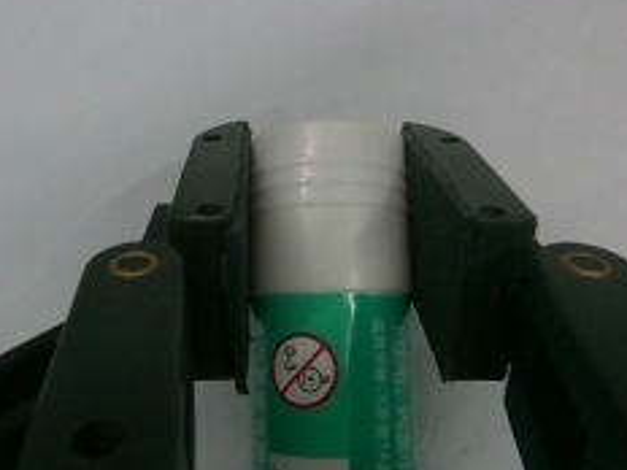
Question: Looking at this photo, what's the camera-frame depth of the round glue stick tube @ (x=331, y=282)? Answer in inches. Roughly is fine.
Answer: 3 inches

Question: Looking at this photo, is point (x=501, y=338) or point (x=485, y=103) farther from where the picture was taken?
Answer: point (x=485, y=103)

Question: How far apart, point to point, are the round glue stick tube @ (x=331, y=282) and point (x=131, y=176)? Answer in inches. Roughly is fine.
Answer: 2 inches

